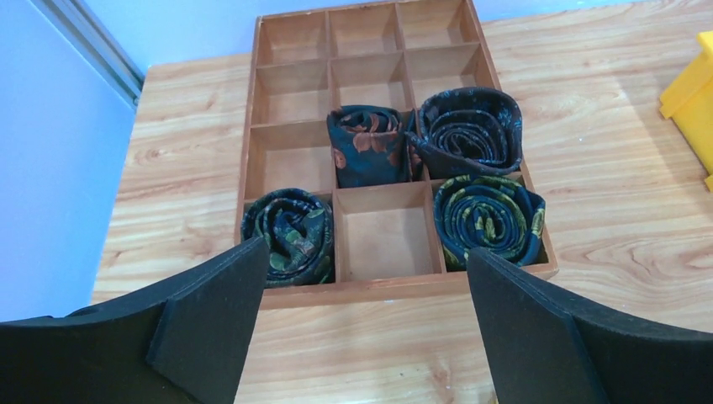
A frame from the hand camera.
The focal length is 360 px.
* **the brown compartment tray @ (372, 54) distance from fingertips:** 13 inches
